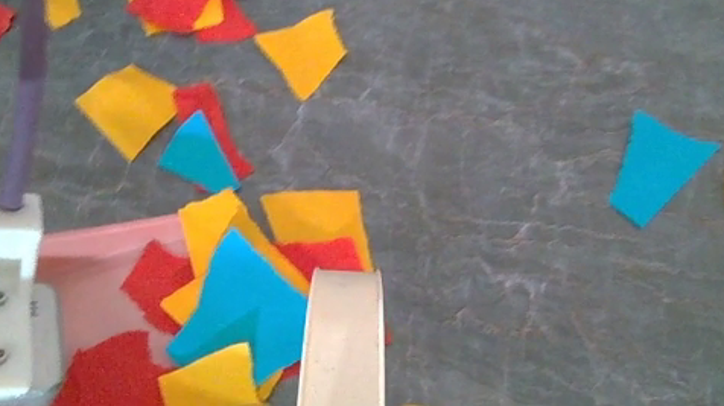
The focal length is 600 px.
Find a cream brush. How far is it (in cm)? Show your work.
Position in the image: (341, 350)
Edge pixels: (299, 370), (383, 373)
Apparent size = sqrt((383 - 299)**2 + (373 - 370)**2) = 84 px
Actual size ~ 2.2 cm
Distance = focal length * actual size / apparent size = 600 * 2.2 / 84 = 15.7 cm
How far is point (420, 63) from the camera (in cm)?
35.1
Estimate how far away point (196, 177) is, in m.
0.32
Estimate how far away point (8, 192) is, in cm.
18.2
